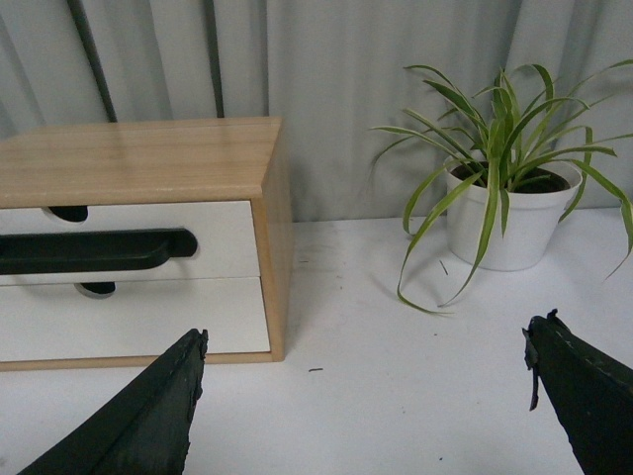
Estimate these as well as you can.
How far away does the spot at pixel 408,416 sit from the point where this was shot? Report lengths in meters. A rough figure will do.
~0.38 meters
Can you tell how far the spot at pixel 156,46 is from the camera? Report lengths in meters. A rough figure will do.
~0.55 meters
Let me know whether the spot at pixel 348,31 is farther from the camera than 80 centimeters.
nope
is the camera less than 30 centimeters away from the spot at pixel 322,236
nope
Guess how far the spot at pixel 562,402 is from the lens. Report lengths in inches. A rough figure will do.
~3 inches
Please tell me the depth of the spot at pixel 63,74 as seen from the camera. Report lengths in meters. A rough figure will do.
~0.56 meters
